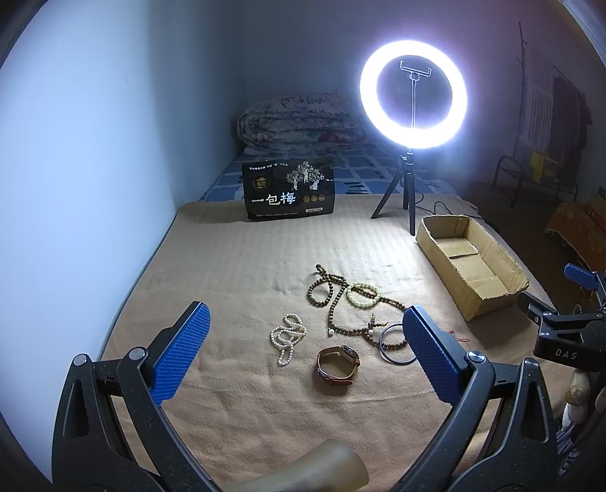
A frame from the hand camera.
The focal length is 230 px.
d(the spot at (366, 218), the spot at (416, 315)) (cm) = 54.9
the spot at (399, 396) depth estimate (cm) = 24.4
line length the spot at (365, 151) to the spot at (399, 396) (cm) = 123.4
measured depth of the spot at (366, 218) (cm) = 61.9
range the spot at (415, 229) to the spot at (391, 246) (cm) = 10.8
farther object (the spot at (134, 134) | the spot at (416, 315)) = spot at (134, 134)
